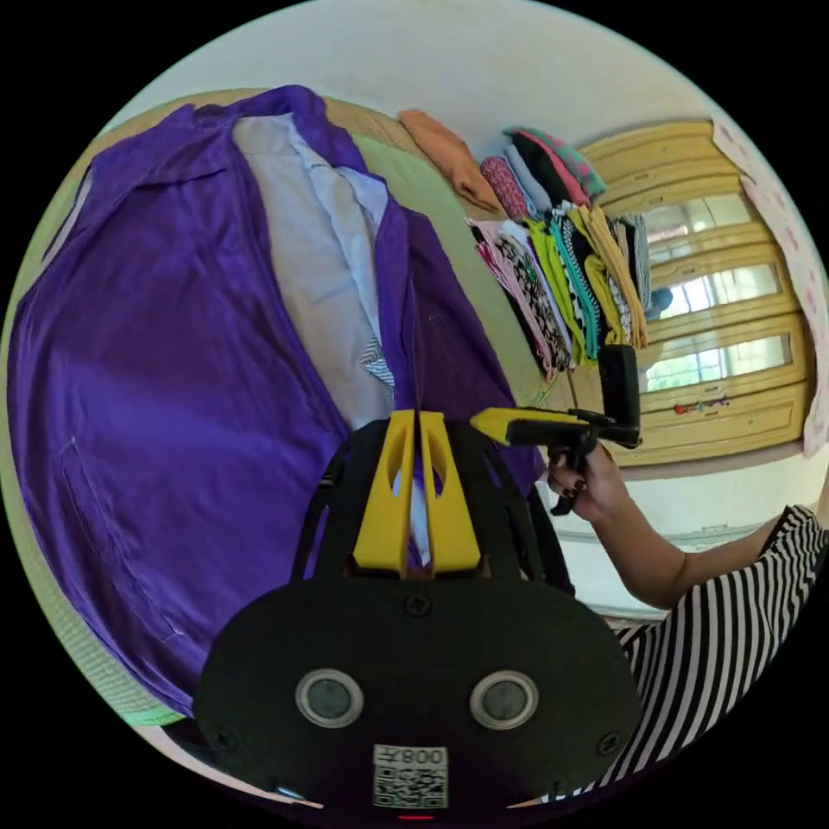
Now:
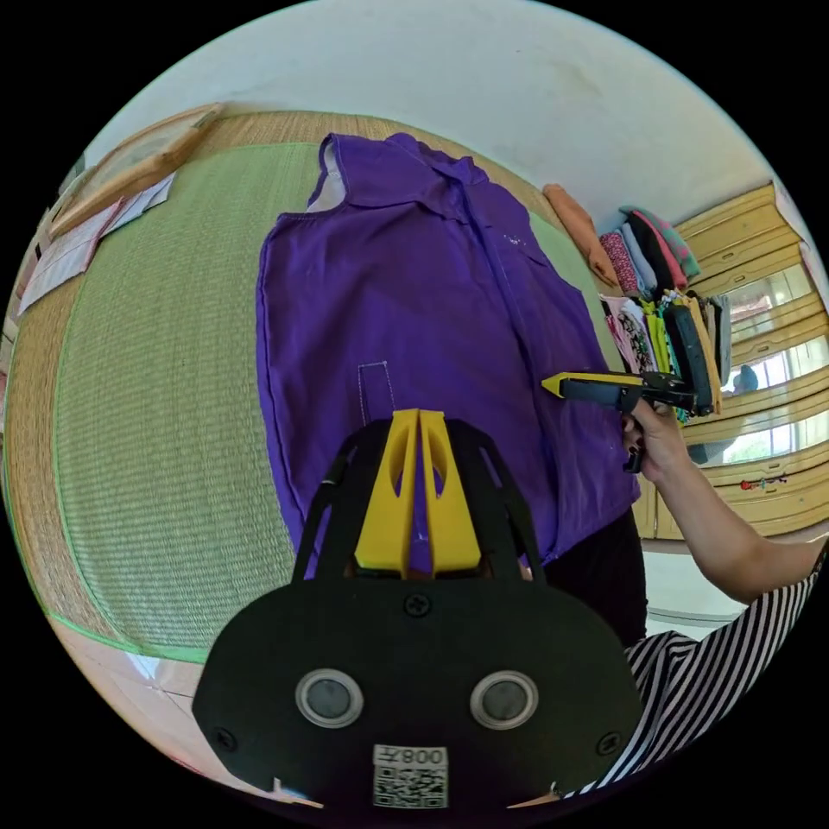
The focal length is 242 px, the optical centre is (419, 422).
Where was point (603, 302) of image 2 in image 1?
[472, 228]
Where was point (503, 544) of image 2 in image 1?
on the gripper
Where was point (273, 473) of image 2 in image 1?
out of view
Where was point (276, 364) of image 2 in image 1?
out of view
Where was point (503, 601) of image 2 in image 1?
on the gripper
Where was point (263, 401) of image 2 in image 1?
out of view
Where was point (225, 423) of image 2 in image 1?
out of view
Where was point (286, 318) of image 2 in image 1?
out of view
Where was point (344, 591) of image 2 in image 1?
on the gripper
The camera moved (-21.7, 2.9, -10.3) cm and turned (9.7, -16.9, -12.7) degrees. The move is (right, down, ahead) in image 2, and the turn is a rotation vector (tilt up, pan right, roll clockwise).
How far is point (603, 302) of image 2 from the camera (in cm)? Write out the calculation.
Same point in image 1: (472, 228)
Lens distortion: too large to triangulate
Estimated depth ≈ 61.9 cm
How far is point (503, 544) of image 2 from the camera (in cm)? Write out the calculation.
Same point in image 1: it moves with the camera, so can't triangulate
Estimated depth ≈ 6.5 cm
